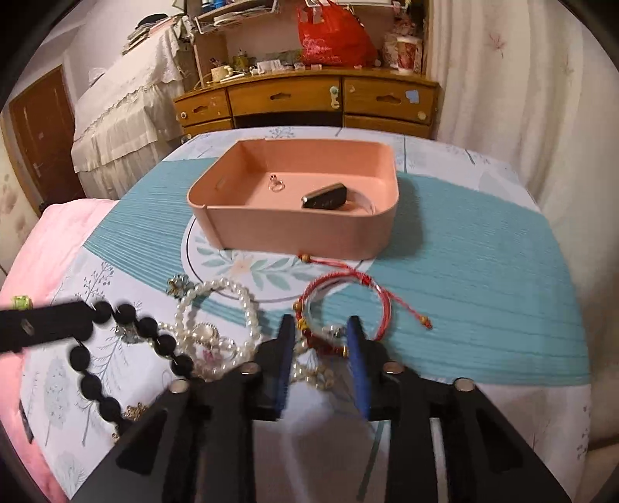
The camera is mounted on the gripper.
Q: How far away does the surface at (368, 224) sit from the point where this was shot? [cm] Tell me briefly.
A: About 16.0 cm.
Q: What's the distance to the pink plastic tray at (294, 232) from the camera position? [cm] Tell me briefly.
A: Depth: 17.4 cm.
Q: How far from the camera would you say the surface at (151, 110) is? [cm] Tell me briefly.
A: 92.1 cm.
